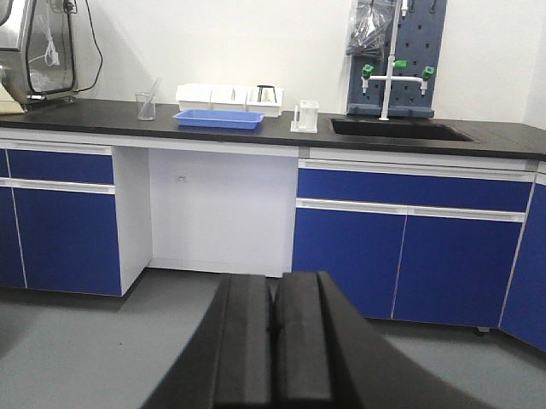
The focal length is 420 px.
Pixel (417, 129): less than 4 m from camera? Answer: Yes.
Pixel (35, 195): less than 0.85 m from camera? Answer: No.
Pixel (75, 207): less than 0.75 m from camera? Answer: No.
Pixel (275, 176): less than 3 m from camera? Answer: Yes.
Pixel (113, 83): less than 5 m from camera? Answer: Yes.
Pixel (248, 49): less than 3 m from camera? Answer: Yes.
